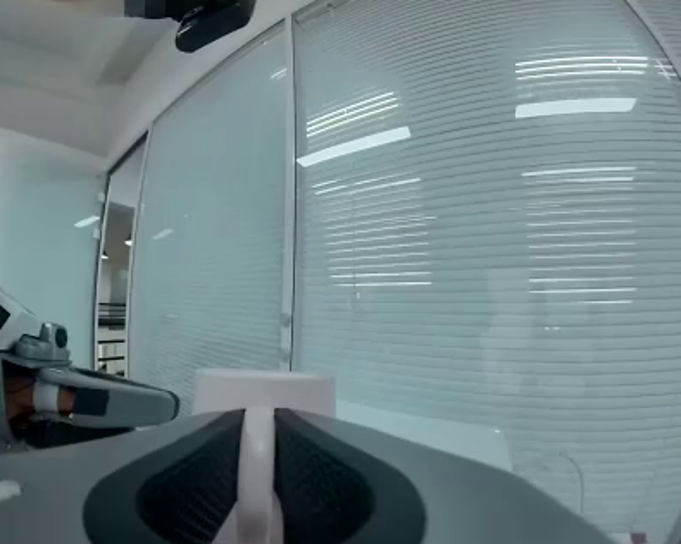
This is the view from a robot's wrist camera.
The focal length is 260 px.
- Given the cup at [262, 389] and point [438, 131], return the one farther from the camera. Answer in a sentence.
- Point [438, 131] is farther.
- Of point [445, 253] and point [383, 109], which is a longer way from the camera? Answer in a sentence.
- That's point [383, 109].
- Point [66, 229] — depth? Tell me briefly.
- 1515 millimeters.
